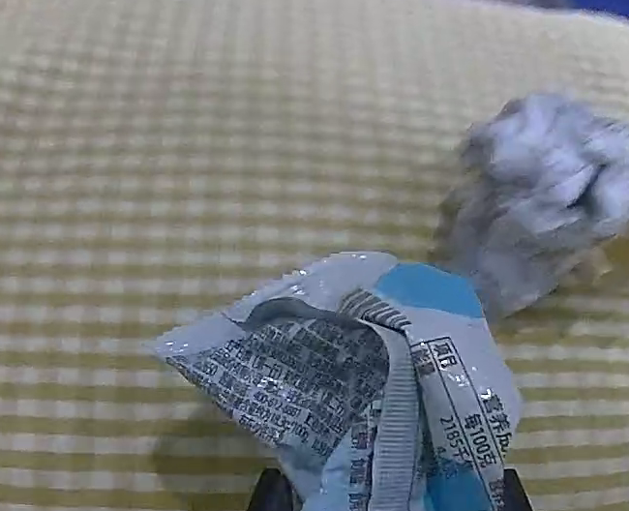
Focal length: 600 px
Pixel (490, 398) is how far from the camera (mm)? 104 millimetres.
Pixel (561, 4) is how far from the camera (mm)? 307 millimetres.
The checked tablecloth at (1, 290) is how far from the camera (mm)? 171 millimetres.
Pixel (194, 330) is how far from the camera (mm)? 127 millimetres.
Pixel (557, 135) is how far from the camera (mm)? 181 millimetres.
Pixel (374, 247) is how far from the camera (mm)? 198 millimetres.
